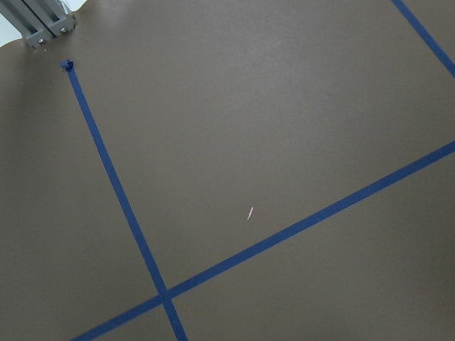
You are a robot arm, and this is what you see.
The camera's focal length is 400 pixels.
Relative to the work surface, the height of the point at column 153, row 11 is 0 mm.
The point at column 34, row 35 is 29 mm above the work surface.
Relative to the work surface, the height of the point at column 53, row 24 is 30 mm.
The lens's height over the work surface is 428 mm.
